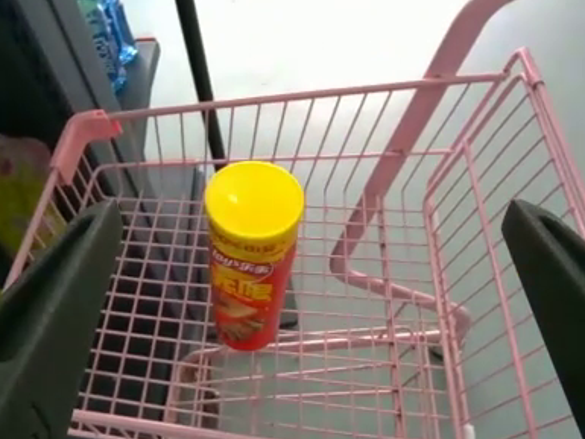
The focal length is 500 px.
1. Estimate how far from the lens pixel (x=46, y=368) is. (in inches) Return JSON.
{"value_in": 3.2}
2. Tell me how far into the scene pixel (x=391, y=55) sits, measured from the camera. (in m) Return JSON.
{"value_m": 1.806}
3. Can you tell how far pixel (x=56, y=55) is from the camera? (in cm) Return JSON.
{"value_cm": 51.0}
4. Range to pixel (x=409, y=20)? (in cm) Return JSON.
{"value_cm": 192.4}
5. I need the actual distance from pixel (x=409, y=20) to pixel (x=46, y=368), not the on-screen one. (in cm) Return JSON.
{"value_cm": 206.1}
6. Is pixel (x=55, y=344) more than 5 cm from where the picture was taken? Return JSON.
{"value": true}
